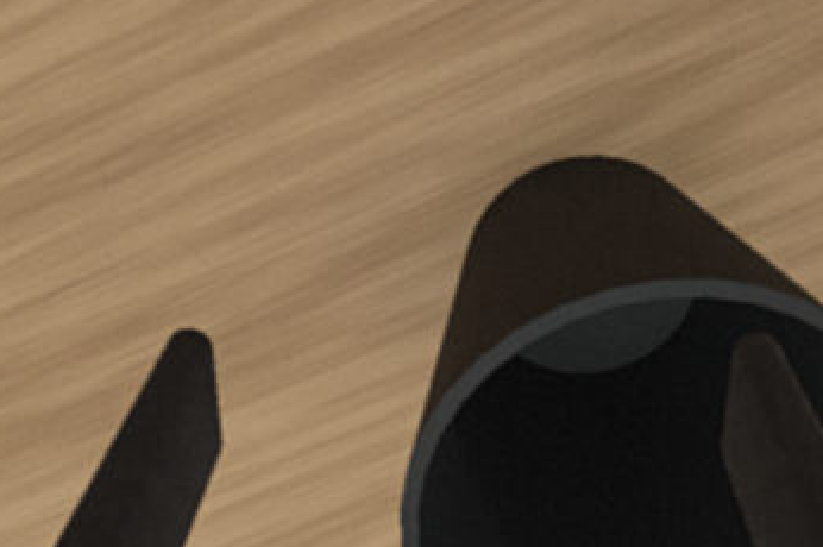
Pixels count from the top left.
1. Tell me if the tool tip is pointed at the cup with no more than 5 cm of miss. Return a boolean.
false
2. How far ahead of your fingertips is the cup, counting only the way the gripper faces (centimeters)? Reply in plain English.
10 cm forward.
